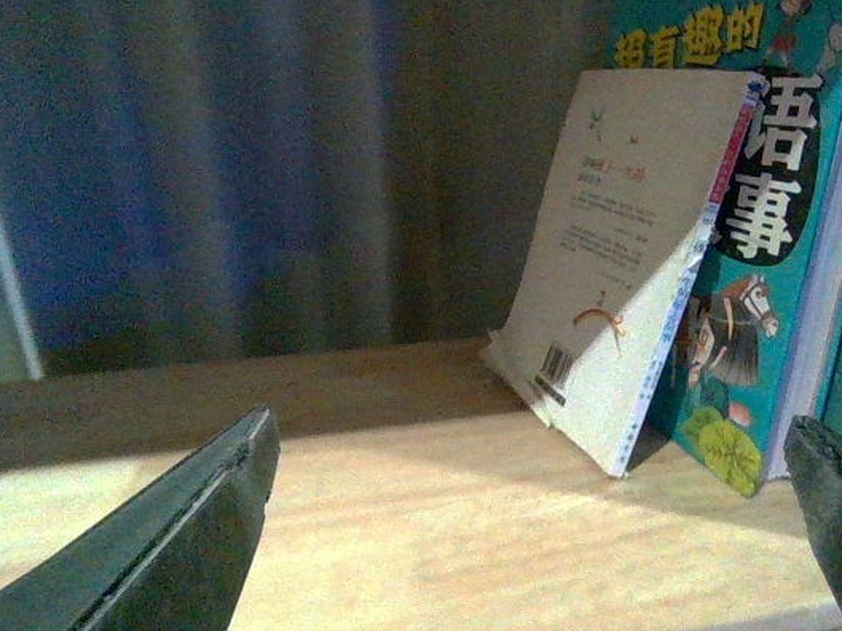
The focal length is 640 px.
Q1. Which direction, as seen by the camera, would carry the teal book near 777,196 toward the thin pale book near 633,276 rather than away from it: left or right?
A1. left

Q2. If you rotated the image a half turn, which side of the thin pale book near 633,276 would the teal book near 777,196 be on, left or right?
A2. left

